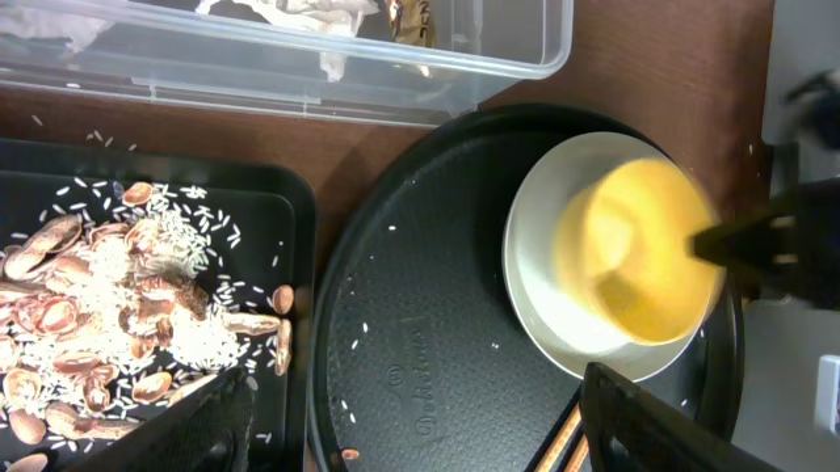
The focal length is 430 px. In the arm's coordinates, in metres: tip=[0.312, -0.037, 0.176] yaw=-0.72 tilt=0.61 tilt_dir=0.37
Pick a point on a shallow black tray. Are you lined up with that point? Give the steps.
Shallow black tray: at (460, 400)
Where the gripper would land if it went straight down: (329, 310)
Gap right in the image ~ 0.096 m
Gap up in the image ~ -0.066 m
Image right, in the arm's axes = (cos(yaw), sin(yaw)) = (cos(-0.72), sin(-0.72)) = (0.752, -0.659)
Image up, in the arm's axes = (-sin(yaw), cos(yaw)) = (0.659, 0.752)
Move = gap right * image right + gap up * image up = 0.096 * (0.752, -0.659) + (-0.066) * (0.659, 0.752) = (0.029, -0.113) m
Target = tip + move = (0.312, -0.037) + (0.029, -0.113) = (0.341, -0.150) m
Distance to move = sqrt(0.029**2 + (-0.113)**2) = 0.117 m
Lined up (within 0.02 m)? 0.117 >= 0.02, so no
